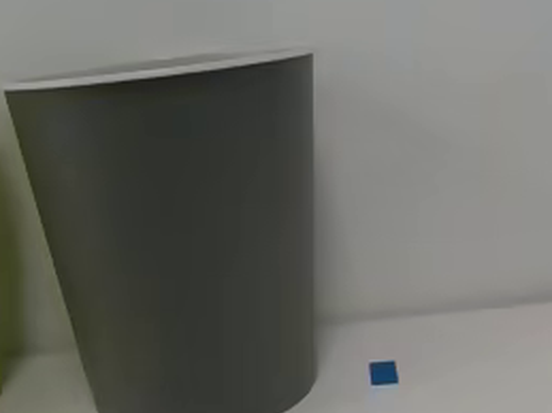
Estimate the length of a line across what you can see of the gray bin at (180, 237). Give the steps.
Real span ≈ 16.3 cm
Opposite edges: (56, 266), (312, 229)
Span in the image = √((312 − 56)² + (266 − 229)²) = 259 px
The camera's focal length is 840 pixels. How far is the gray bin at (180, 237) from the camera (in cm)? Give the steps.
Depth = focal length × real span ÷ span in the image = 840 × 16.3 ÷ 259 = 52.9 cm
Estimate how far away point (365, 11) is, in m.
0.64
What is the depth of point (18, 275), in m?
0.68
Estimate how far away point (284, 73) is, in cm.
49.0
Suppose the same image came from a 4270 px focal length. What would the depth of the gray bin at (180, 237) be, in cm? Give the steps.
Depth = focal length × real span ÷ span in the image = 4270 × 16.3 ÷ 259 = 268.7 cm
